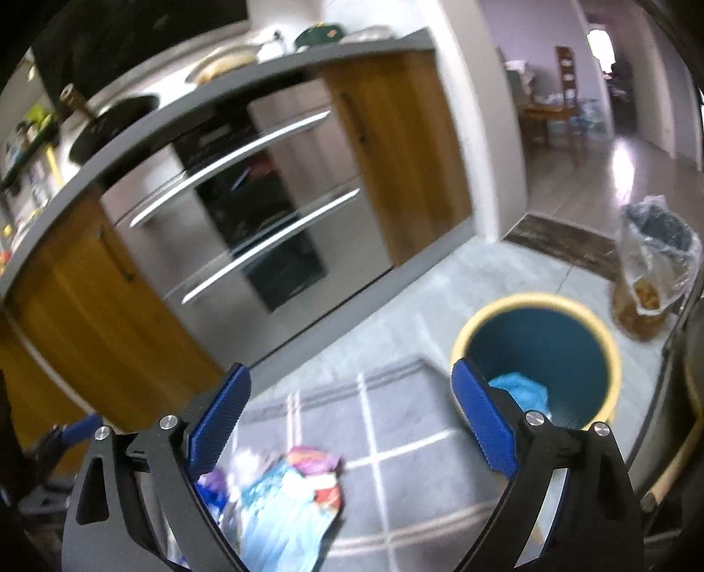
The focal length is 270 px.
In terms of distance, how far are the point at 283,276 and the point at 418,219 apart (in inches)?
18.16

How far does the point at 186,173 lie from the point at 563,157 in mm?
2310

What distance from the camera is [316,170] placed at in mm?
611

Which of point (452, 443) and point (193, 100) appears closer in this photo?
point (452, 443)

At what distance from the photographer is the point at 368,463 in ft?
1.012

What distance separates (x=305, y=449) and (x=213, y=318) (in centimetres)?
42.8

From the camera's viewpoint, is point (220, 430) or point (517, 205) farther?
point (517, 205)

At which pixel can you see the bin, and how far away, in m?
(537,361), 0.413 m

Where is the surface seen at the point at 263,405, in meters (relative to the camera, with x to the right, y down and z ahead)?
(-0.163, 0.210, 0.445)

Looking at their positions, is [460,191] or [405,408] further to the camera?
[460,191]

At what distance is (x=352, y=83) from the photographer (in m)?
0.554

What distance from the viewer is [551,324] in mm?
363

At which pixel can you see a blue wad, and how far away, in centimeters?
(522, 394), 37.2 centimeters

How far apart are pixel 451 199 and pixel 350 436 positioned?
0.836 meters

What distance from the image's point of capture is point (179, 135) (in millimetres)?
420

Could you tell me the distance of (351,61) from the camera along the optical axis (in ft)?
1.715

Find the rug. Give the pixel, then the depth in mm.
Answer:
[396,431], 332 mm

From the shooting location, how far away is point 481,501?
21.7cm

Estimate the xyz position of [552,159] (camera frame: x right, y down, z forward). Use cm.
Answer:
(148.6, -97.5, 142.1)

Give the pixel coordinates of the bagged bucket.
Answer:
(651, 282)

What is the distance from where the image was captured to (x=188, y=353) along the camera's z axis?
604 millimetres
